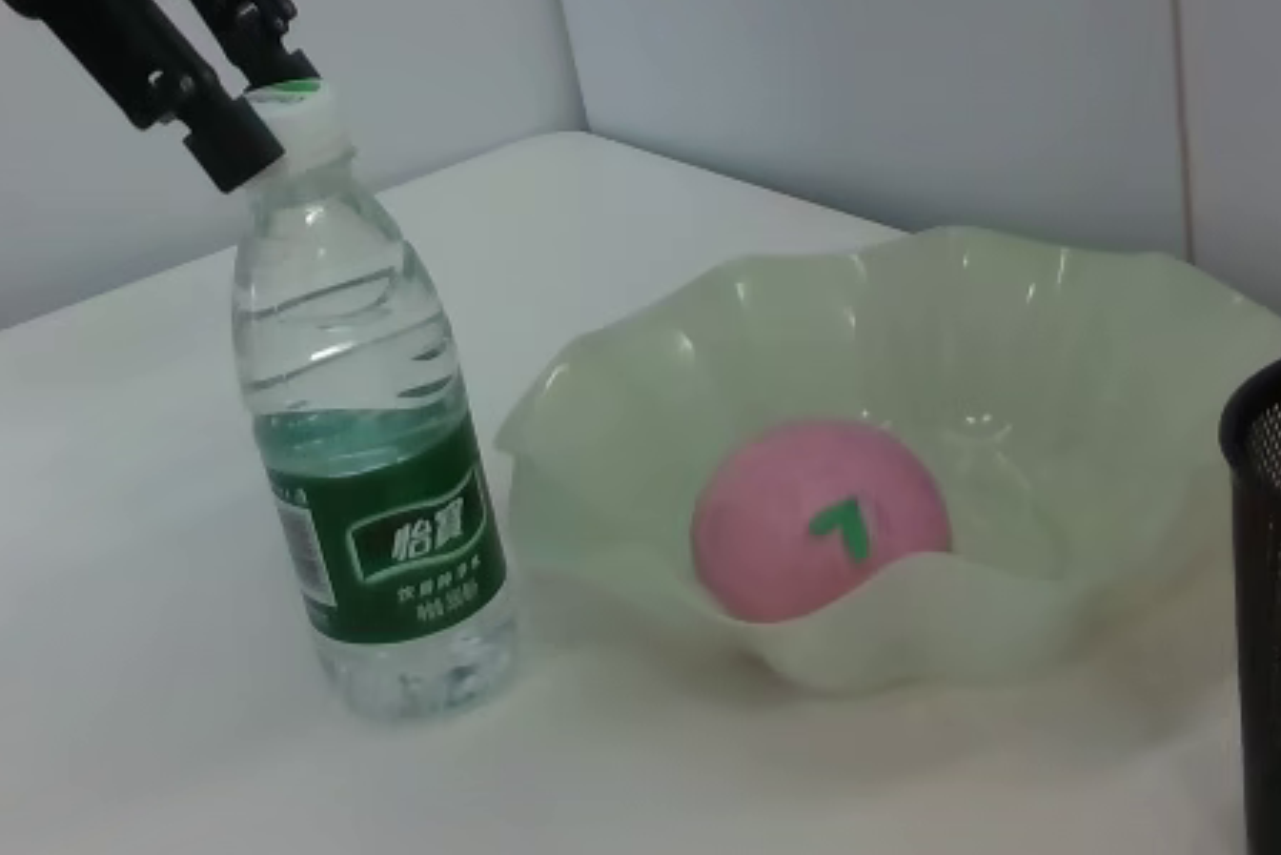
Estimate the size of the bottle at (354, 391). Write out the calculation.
True size ≈ 17.8 cm
Edge pixels: (278, 85), (435, 712)
Apparent size = √((435 − 278)² + (712 − 85)²) = 646 px
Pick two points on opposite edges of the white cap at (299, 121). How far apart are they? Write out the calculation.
True size ≈ 2.1 cm
Edge pixels: (291, 85), (309, 165)
Apparent size = √((309 − 291)² + (165 − 85)²) = 82 px
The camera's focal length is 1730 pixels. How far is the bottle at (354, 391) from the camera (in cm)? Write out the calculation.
Distance = focal length × true size / apparent size = 1730 × 17.8 / 646 = 47.7 cm
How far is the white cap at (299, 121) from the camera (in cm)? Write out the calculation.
Distance = focal length × true size / apparent size = 1730 × 2.1 / 82 = 44.3 cm
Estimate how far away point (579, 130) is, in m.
0.989
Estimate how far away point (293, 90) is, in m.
0.443
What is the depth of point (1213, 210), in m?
0.600
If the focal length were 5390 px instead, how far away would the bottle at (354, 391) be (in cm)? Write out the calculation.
Distance = focal length × true size / apparent size = 5390 × 17.8 / 646 = 148.5 cm
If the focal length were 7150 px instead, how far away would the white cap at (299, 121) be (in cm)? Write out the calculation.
Distance = focal length × true size / apparent size = 7150 × 2.1 / 82 = 183.1 cm
